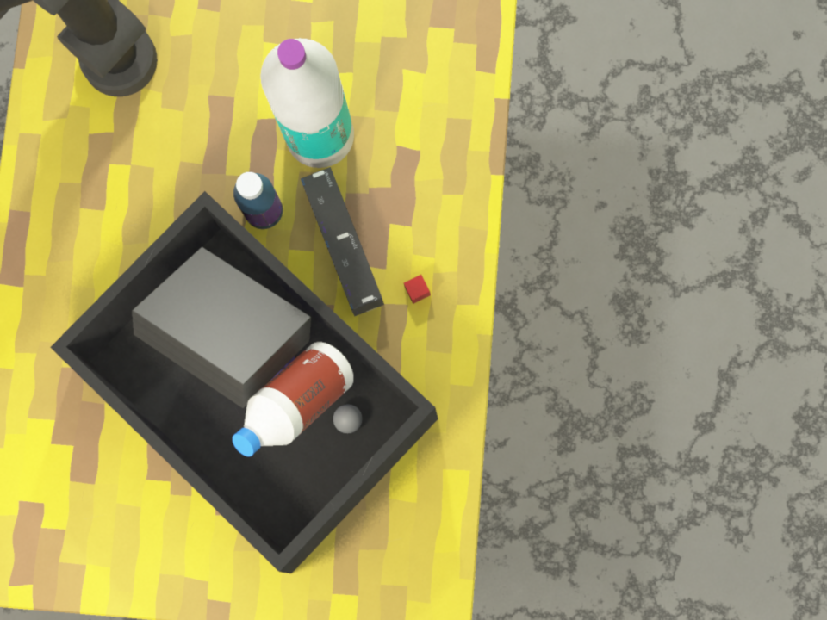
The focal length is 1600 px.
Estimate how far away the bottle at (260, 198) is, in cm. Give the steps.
Actual size ≈ 4.8 cm
Edge pixels: (240, 209), (275, 191)
Size in the image = √((275 − 240)² + (209 − 191)²) = 39 px
Depth = focal length × actual size / size in the image = 1600 × 4.8 / 39 = 196.9 cm
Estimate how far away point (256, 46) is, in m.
2.067
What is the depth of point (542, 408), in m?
2.739
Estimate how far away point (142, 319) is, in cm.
183.4
